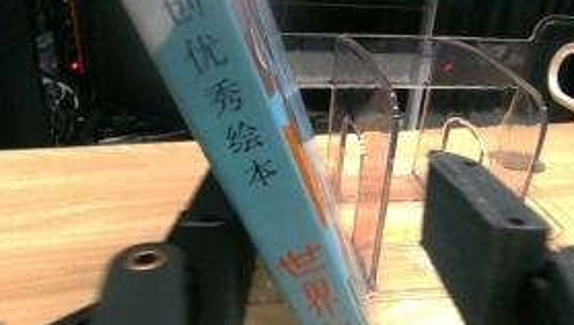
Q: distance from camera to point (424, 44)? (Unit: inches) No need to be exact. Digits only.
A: 13
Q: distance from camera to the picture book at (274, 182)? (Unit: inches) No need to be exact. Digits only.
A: 3
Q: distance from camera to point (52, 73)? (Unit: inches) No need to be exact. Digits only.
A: 63
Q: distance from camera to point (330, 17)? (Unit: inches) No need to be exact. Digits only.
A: 75
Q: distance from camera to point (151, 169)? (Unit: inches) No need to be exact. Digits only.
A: 15
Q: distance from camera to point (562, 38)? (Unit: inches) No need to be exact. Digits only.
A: 12
